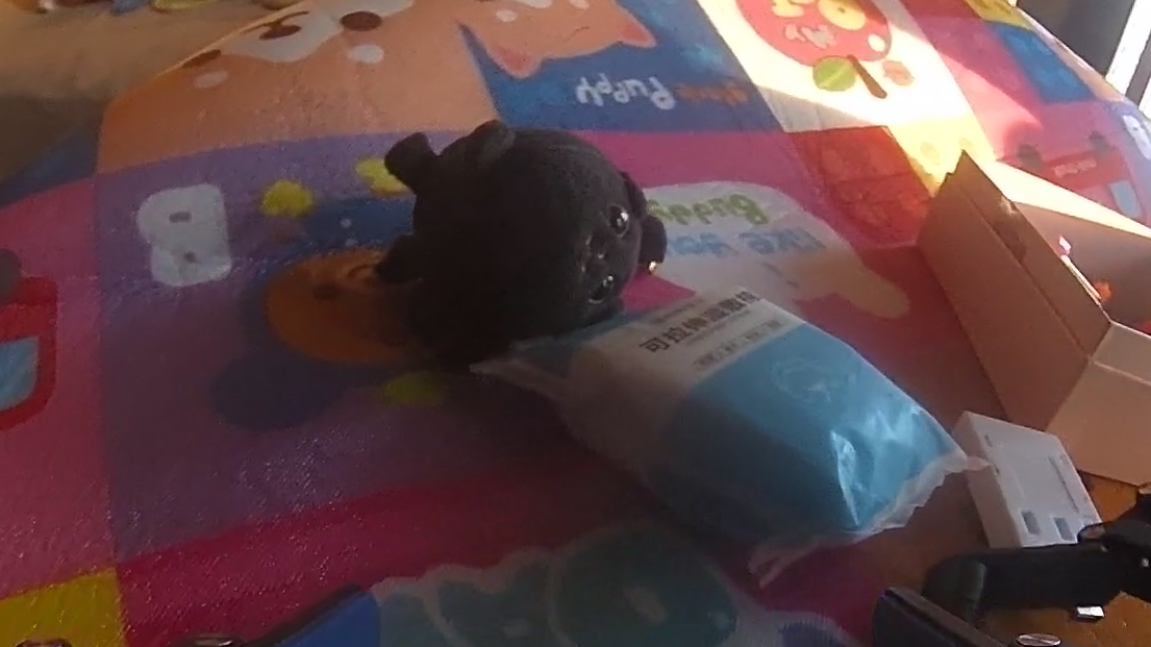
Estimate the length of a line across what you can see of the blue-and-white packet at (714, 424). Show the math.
Real size ≈ 6.7 cm
Edges: (659, 501), (794, 316)
Size in pixels = √((794 - 659)² + (501 - 316)²) = 229 px
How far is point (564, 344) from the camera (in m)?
0.223
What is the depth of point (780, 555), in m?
0.194
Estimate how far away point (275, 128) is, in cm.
30.4
